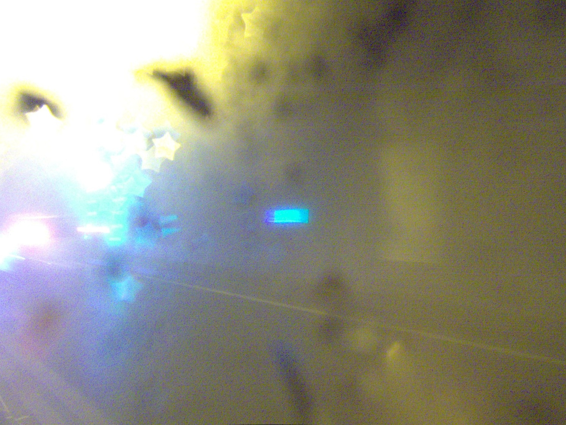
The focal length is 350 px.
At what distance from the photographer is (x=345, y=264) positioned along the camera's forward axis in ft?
22.7

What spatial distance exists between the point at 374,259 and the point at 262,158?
11.7ft

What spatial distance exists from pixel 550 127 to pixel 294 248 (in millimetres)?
4822

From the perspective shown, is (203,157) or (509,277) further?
(203,157)

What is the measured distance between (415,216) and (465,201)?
828mm

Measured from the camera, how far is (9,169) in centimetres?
2123

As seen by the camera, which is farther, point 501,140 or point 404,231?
point 404,231

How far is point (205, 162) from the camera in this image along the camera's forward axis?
9854 mm

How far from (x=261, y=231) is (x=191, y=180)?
125 inches

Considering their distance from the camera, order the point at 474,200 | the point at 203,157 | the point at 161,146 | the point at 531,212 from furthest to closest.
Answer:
1. the point at 161,146
2. the point at 203,157
3. the point at 474,200
4. the point at 531,212

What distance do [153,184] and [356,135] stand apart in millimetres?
7455

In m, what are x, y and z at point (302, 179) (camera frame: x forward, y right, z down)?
(7.73, 0.42, -0.69)

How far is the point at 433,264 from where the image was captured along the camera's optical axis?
594 centimetres

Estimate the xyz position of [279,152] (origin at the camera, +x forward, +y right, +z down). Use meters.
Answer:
(8.06, -0.09, -1.34)

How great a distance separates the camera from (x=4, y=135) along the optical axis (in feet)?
46.5

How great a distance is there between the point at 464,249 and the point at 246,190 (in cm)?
505

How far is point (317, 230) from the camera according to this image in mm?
7437

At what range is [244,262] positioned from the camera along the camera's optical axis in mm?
8594

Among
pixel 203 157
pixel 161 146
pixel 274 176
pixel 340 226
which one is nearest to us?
pixel 340 226

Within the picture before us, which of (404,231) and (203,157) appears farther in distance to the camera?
(203,157)

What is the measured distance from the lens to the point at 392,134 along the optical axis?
640cm

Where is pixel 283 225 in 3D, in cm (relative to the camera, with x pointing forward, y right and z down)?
(801, 0, 29)

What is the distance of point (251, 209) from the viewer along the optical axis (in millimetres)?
8747
